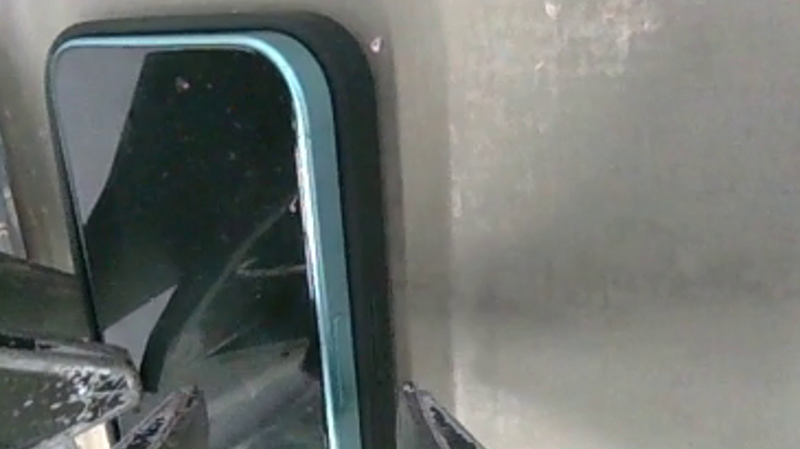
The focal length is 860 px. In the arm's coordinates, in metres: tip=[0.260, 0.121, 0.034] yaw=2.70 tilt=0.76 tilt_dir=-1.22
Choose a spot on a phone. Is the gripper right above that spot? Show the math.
Phone: pixel (215, 136)
Spot straight below the gripper: (321, 395)
Error right in the image: about -0.022 m
Error up in the image: about 0.044 m
Image right, in the arm's axes = (cos(yaw), sin(yaw)) = (cos(2.70), sin(2.70)) = (-0.904, 0.427)
Image up, in the arm's axes = (-sin(yaw), cos(yaw)) = (-0.427, -0.904)
Move = error right * image right + error up * image up = -0.022 * (-0.904, 0.427) + 0.044 * (-0.427, -0.904) = (0.001, -0.049) m
New position = tip + move = (0.260, 0.121) + (0.001, -0.049) = (0.261, 0.072) m
Distance to move = sqrt(0.001^2 + (-0.049)^2) = 0.049 m
Lined up (within 0.02 m)? 0.049 >= 0.02, so no
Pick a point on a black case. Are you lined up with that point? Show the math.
Black case: pixel (340, 60)
Spot straight below the gripper: (321, 395)
Error right in the image: about -0.002 m
Error up in the image: about 0.058 m
Image right, in the arm's axes = (cos(yaw), sin(yaw)) = (cos(2.70), sin(2.70)) = (-0.904, 0.427)
Image up, in the arm's axes = (-sin(yaw), cos(yaw)) = (-0.427, -0.904)
Move = error right * image right + error up * image up = -0.002 * (-0.904, 0.427) + 0.058 * (-0.427, -0.904) = (-0.023, -0.053) m
New position = tip + move = (0.260, 0.121) + (-0.023, -0.053) = (0.237, 0.068) m
Distance to move = sqrt((-0.023)^2 + (-0.053)^2) = 0.058 m
Lined up (within 0.02 m)? 0.058 >= 0.02, so no
